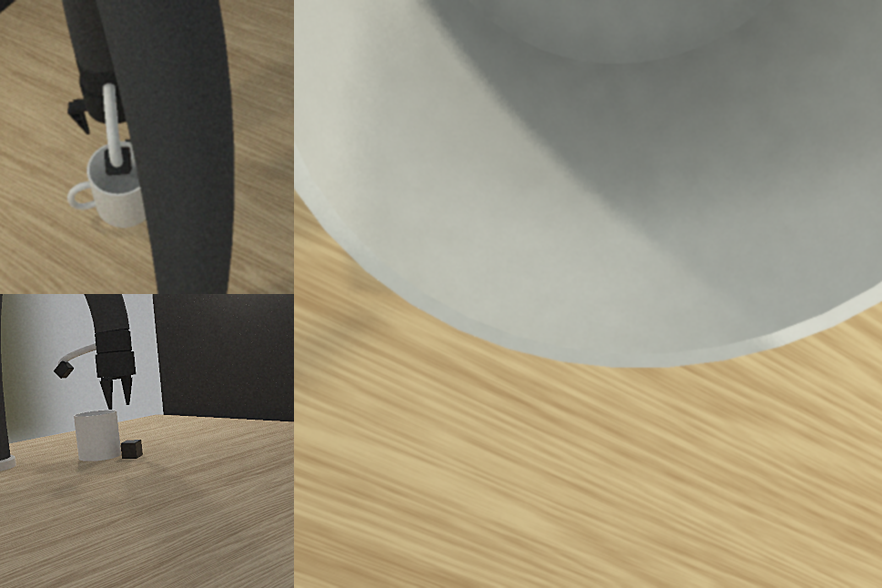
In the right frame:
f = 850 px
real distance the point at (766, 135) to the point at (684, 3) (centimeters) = 5
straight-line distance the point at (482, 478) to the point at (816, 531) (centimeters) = 13
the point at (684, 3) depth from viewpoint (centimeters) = 18
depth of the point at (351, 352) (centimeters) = 26
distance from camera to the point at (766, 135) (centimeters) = 15
